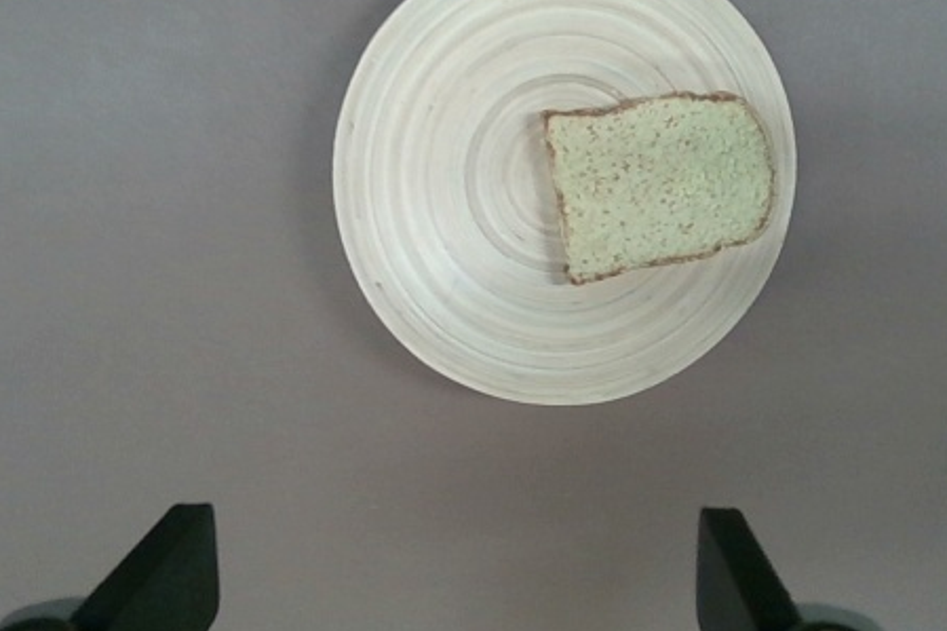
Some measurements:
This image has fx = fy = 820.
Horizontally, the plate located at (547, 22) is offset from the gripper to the right.
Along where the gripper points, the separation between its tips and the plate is 377 millimetres.
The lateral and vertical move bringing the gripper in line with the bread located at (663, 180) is 111 millimetres right and 73 millimetres up.
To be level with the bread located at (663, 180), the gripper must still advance 379 millimetres.
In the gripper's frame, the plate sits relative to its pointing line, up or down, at 174 millimetres up.
